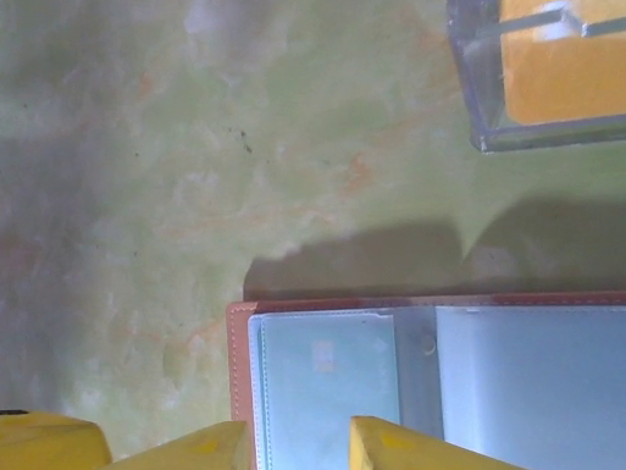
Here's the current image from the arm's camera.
spatial distance the surface at (537, 119) to the surface at (158, 392):
18.9 centimeters.
the surface at (204, 194) depth estimate:
20.7 centimeters.
the surface at (158, 392) z distance from camera:
21.5 centimeters.
distance from camera to the surface at (332, 210):
17.8 centimeters.
